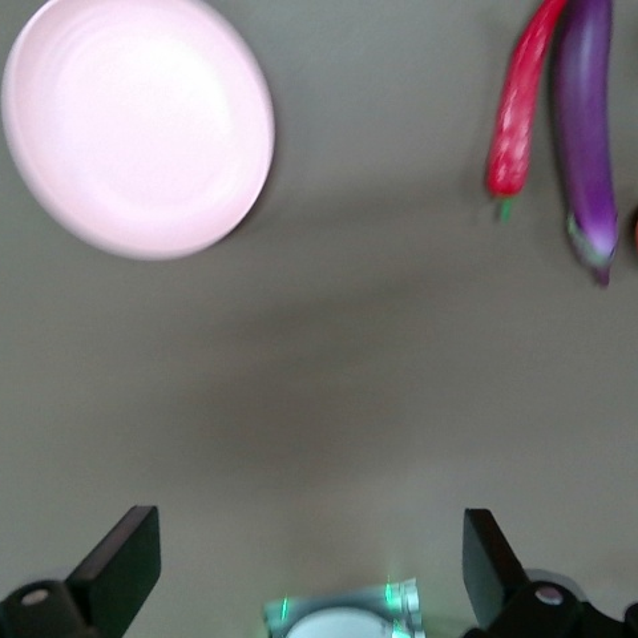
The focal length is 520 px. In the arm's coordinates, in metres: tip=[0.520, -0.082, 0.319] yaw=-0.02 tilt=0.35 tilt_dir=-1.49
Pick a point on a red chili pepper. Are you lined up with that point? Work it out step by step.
Red chili pepper: pixel (511, 140)
Going straight down, the gripper lands at: (319, 243)
Error right in the image ≈ 0.155 m
Error up in the image ≈ 0.085 m
Image right, in the arm's axes = (cos(yaw), sin(yaw)) = (cos(-0.02), sin(-0.02)) = (1.000, -0.020)
Image up, in the arm's axes = (-sin(yaw), cos(yaw)) = (0.020, 1.000)
Move = error right × image right + error up × image up = 0.155 × (1.000, -0.020) + 0.085 × (0.020, 1.000) = (0.157, 0.082) m
Target = tip + move = (0.520, -0.082) + (0.157, 0.082) = (0.677, 0.000) m
Length of the move = √(0.157² + 0.082²) = 0.177 m
Lined up (within 0.02 m)? 0.177 ≥ 0.02, so no
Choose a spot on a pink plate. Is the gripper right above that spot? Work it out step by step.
Pink plate: pixel (138, 112)
Going straight down, the gripper lands at: (319, 243)
Error right in the image ≈ -0.136 m
Error up in the image ≈ 0.111 m
Image right, in the arm's axes = (cos(yaw), sin(yaw)) = (cos(-0.02), sin(-0.02)) = (1.000, -0.020)
Image up, in the arm's axes = (-sin(yaw), cos(yaw)) = (0.020, 1.000)
Move = error right × image right + error up × image up = -0.136 × (1.000, -0.020) + 0.111 × (0.020, 1.000) = (-0.134, 0.114) m
Target = tip + move = (0.520, -0.082) + (-0.134, 0.114) = (0.386, 0.032) m
Length of the move = √((-0.134)² + 0.114²) = 0.176 m
Lined up (within 0.02 m)? 0.176 ≥ 0.02, so no
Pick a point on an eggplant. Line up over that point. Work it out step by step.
Eggplant: pixel (582, 47)
Going straight down, the gripper lands at: (319, 243)
Error right in the image ≈ 0.199 m
Error up in the image ≈ 0.150 m
Image right, in the arm's axes = (cos(yaw), sin(yaw)) = (cos(-0.02), sin(-0.02)) = (1.000, -0.020)
Image up, in the arm's axes = (-sin(yaw), cos(yaw)) = (0.020, 1.000)
Move = error right × image right + error up × image up = 0.199 × (1.000, -0.020) + 0.150 × (0.020, 1.000) = (0.202, 0.146) m
Target = tip + move = (0.520, -0.082) + (0.202, 0.146) = (0.722, 0.064) m
Length of the move = √(0.202² + 0.146²) = 0.249 m
Lined up before the move (within 0.02 m)? 0.249 ≥ 0.02, so no
